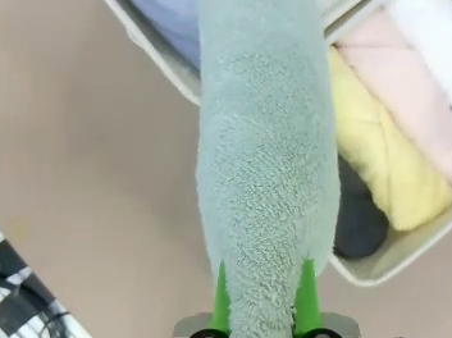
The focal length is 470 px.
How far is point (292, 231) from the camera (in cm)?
13.7
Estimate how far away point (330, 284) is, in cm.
58.0
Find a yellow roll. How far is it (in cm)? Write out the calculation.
Location: (411, 191)
Opposite edges: (349, 160), (393, 124)
Size in the image = sqrt((393 - 349)**2 + (160 - 124)**2) = 57 px
Actual size ~ 6.1 cm
Depth = focal length * actual size / size in the image = 470 * 6.1 / 57 = 50.3 cm
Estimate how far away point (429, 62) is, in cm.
45.8
